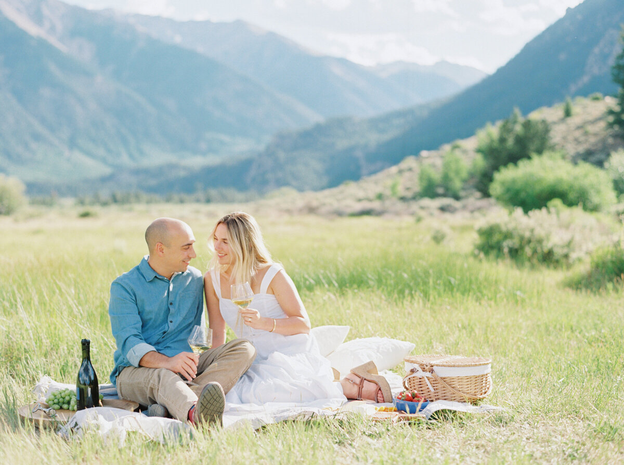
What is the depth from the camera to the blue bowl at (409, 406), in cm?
461.7
